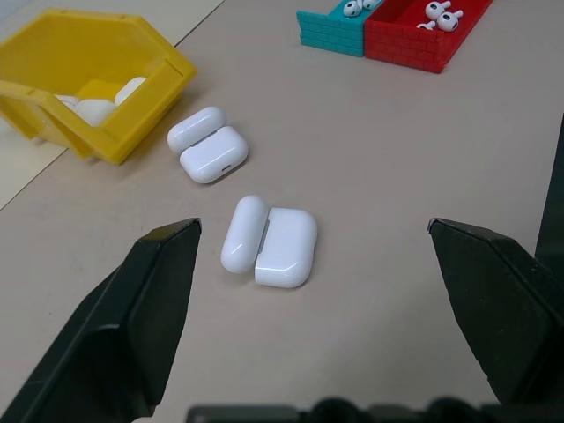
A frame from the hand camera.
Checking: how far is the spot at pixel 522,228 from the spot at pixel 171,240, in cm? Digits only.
19.7
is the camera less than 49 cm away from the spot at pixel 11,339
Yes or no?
yes
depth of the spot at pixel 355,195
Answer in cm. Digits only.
22.9
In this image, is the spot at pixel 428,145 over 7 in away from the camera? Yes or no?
yes
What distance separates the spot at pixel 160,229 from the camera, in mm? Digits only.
87
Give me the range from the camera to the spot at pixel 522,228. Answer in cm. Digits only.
19.2
